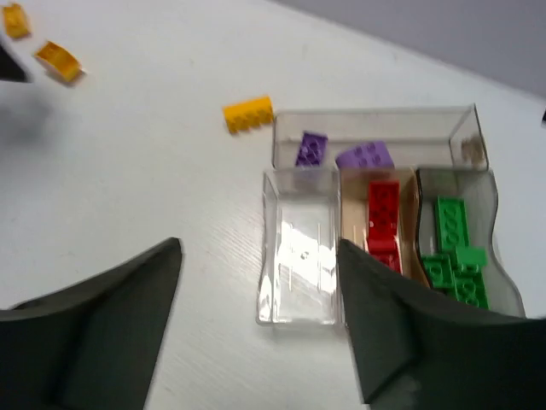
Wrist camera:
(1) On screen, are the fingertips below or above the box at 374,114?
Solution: The fingertips appear below the box at 374,114 in the photo.
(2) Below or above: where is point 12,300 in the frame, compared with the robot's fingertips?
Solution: In the frame, point 12,300 is below the robot's fingertips.
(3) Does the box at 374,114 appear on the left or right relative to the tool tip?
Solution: For the box at 374,114, it's right.
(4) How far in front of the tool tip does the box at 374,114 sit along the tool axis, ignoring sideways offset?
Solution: Close to 0.249 m.
